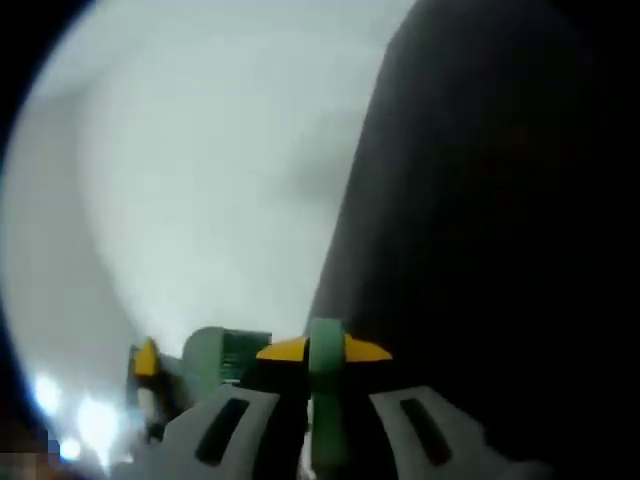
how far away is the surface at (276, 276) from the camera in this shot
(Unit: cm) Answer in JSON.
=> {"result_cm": 85}
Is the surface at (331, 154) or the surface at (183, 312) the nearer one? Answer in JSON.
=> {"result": "surface at (331, 154)"}
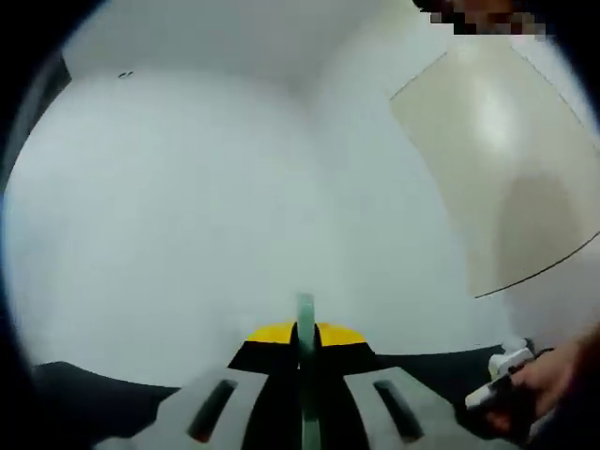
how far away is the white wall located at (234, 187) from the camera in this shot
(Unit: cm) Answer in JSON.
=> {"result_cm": 75}
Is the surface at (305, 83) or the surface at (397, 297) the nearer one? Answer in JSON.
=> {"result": "surface at (397, 297)"}
